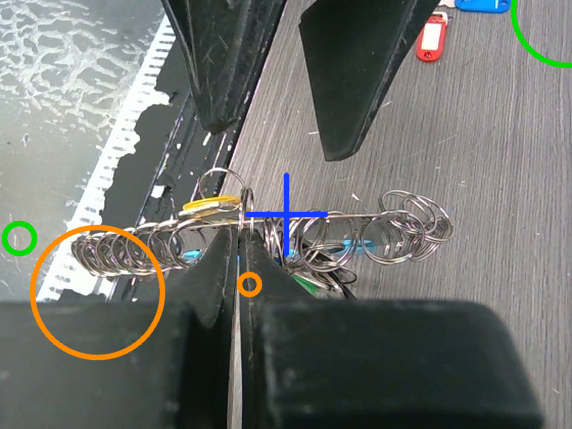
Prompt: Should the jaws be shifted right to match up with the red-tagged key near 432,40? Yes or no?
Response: yes

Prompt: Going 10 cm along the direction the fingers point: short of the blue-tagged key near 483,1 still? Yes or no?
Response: yes

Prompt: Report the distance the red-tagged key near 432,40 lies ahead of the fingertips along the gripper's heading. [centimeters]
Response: 26.2

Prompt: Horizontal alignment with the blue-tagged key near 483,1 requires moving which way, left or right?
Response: right

